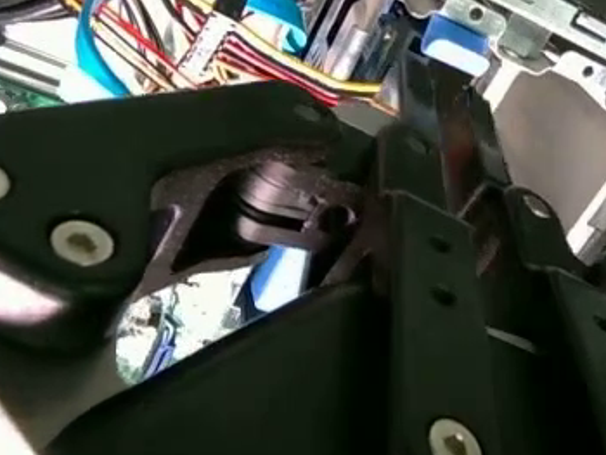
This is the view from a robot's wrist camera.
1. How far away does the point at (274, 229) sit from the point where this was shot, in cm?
The camera is 11.6 centimetres from the point at (274, 229).
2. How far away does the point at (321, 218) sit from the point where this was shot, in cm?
The camera is 11.6 centimetres from the point at (321, 218).
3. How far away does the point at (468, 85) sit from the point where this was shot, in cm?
The camera is 17.1 centimetres from the point at (468, 85).
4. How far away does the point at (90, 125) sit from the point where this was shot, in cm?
The camera is 8.8 centimetres from the point at (90, 125).
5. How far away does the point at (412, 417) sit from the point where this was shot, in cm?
The camera is 6.7 centimetres from the point at (412, 417).
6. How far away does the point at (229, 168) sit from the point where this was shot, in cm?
The camera is 9.9 centimetres from the point at (229, 168).
